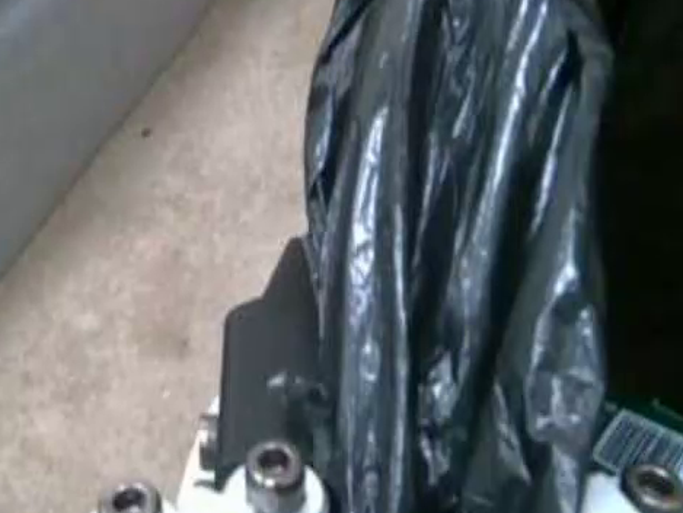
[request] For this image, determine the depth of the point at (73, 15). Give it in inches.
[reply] 25.4 in
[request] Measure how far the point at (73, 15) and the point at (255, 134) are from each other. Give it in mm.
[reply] 217 mm
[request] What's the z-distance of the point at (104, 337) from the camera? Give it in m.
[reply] 0.592 m
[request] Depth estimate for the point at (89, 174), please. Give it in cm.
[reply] 72.3 cm
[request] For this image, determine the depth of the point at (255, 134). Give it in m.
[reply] 0.779 m
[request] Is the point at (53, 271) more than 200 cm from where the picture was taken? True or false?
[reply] False
